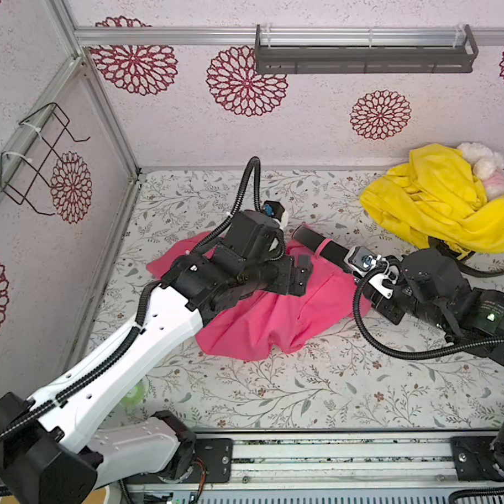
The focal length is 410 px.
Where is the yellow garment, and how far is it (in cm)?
(436, 195), 101.0 cm
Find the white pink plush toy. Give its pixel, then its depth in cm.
(488, 164), 102.5 cm
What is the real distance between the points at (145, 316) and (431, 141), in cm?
95.5
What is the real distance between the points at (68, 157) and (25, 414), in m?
0.711
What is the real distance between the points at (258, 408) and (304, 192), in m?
0.582
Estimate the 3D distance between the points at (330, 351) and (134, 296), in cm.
47.8
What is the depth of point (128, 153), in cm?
120.5
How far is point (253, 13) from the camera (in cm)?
91.7
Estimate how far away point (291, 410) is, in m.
0.815
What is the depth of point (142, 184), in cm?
122.2
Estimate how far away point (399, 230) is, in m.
1.071
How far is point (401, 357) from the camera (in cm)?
53.6
